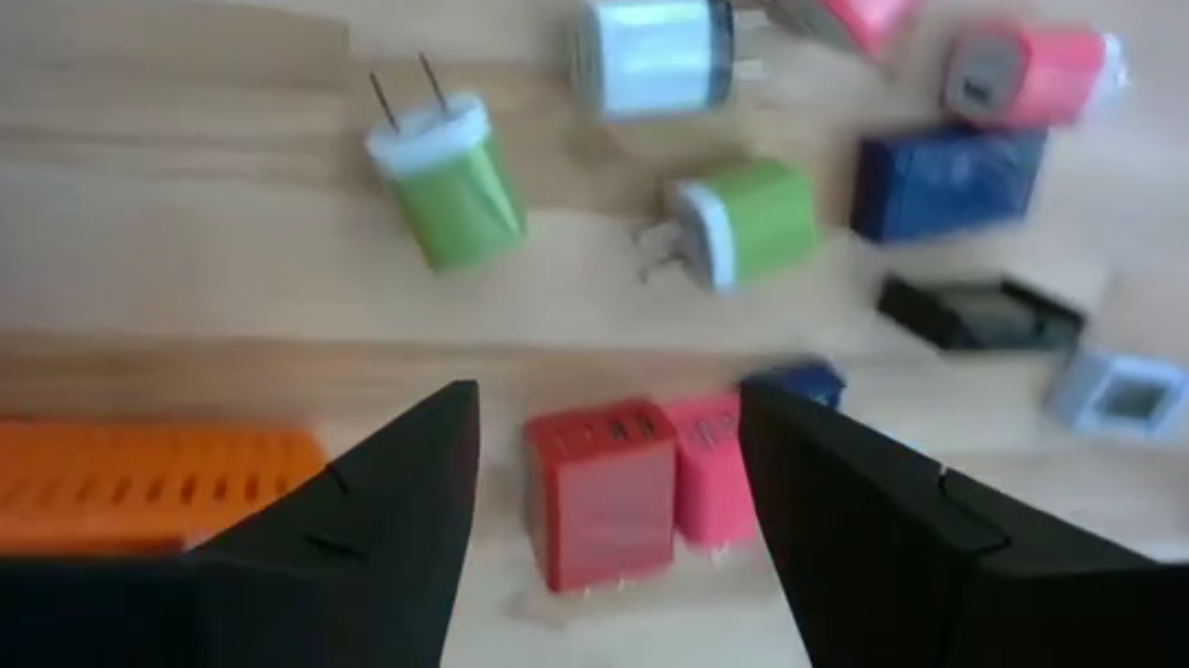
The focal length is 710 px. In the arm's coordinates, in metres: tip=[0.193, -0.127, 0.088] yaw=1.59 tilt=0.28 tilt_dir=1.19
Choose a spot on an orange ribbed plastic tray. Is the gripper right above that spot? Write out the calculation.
Orange ribbed plastic tray: at (31, 485)
Going straight down, the gripper lands at: (516, 230)
Gap right in the picture ~ -0.116 m
Gap up in the picture ~ -0.046 m
Picture right, in the arm's axes = (cos(yaw), sin(yaw)) = (cos(1.59), sin(1.59)) = (-0.019, 1.000)
Picture up, in the arm's axes = (-sin(yaw), cos(yaw)) = (-1.000, -0.019)
Move = gap right * picture right + gap up * picture up = -0.116 * (-0.019, 1.000) + (-0.046) * (-1.000, -0.019) = (0.048, -0.115) m
New position = tip + move = (0.193, -0.127) + (0.048, -0.115) = (0.241, -0.242) m
Distance to move = sqrt(0.048**2 + (-0.115)**2) = 0.125 m
Lined up (within 0.02 m)? 0.125 >= 0.02, so no
